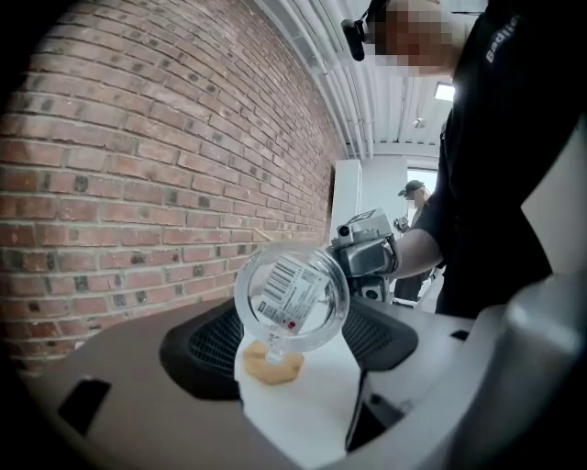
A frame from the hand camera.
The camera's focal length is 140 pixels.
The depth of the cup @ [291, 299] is 7.3 centimetres.
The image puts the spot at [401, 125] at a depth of 163.5 centimetres.
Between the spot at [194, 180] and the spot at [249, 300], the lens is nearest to the spot at [249, 300].
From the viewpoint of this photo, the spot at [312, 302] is 7.4 centimetres away.
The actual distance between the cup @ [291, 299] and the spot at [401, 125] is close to 302.7 centimetres.
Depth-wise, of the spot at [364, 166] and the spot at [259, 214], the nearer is the spot at [259, 214].
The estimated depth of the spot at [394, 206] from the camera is 221.1 centimetres.
